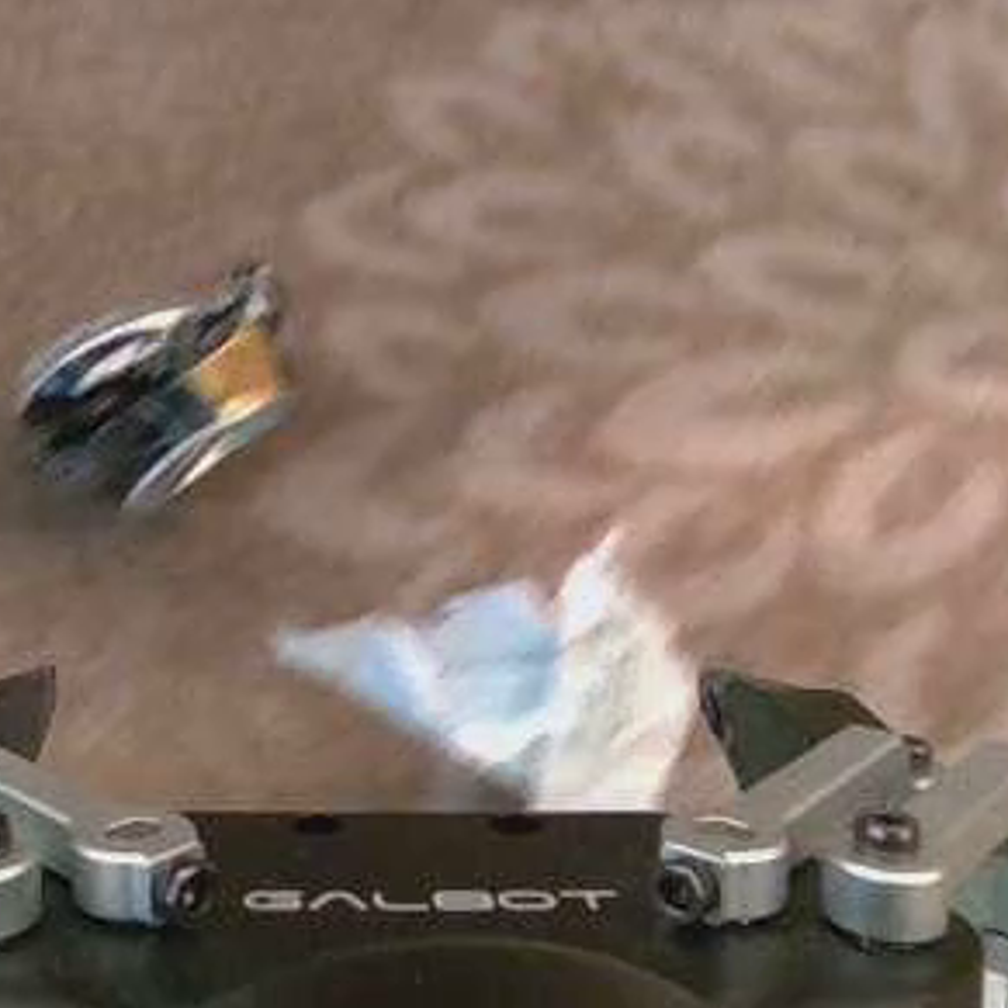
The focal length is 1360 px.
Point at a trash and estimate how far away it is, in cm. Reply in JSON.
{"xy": [161, 393], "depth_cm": 31.6}
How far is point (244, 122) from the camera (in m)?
0.45
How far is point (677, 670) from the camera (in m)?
0.31
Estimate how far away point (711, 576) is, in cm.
32.6
